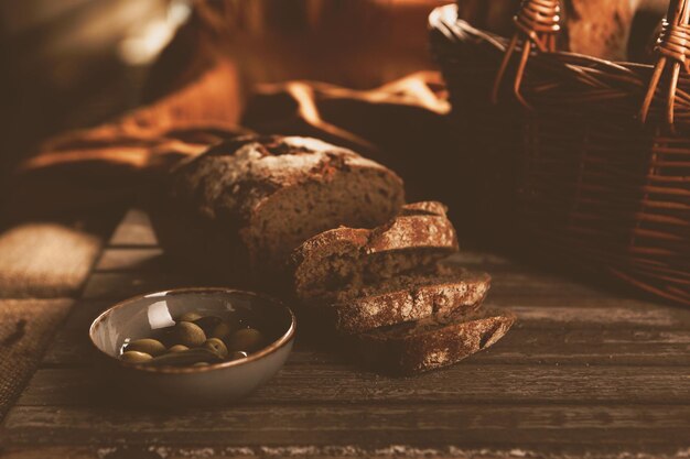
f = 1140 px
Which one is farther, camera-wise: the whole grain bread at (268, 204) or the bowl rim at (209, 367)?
the whole grain bread
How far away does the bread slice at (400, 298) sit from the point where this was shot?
0.717 metres
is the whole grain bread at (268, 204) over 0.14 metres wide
no
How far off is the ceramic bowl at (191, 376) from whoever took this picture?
0.634 metres
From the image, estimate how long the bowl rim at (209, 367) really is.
0.120 metres
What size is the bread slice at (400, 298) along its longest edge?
0.116 metres
